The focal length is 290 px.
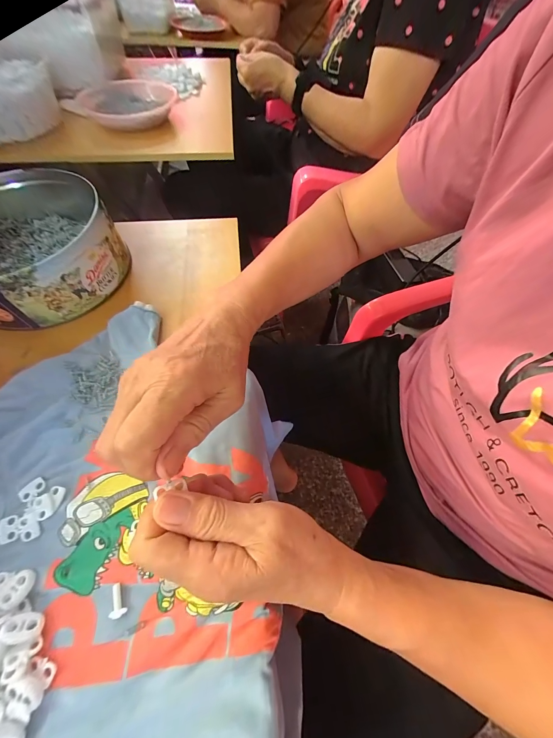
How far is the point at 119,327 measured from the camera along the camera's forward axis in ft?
1.009

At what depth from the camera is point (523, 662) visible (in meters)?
0.170

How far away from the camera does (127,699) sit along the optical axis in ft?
0.564

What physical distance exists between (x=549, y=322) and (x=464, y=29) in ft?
2.053

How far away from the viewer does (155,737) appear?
0.545 feet

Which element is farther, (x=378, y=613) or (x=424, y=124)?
(x=424, y=124)

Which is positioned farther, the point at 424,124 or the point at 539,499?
the point at 424,124

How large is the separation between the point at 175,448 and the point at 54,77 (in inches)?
36.24

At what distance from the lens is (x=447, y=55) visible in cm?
48.6

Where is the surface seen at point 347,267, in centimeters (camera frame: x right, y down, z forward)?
(8.2, -11.8, 33.3)

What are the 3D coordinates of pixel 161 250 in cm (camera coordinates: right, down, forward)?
(-15.8, -16.3, 39.4)

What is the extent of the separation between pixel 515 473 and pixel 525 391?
2.46 inches

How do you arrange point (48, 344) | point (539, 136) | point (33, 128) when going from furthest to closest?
point (33, 128) → point (48, 344) → point (539, 136)

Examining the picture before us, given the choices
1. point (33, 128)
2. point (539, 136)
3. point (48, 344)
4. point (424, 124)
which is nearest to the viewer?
point (539, 136)

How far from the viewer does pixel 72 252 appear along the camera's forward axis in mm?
284

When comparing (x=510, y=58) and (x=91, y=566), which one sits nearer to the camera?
(x=510, y=58)

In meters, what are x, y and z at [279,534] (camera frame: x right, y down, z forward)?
(0.002, 0.091, 0.158)

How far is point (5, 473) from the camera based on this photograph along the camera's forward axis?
0.777ft

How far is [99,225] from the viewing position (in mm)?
314

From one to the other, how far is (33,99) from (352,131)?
0.604m

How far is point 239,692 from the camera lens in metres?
0.178

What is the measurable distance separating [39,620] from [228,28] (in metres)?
1.645

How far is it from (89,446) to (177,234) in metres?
0.304
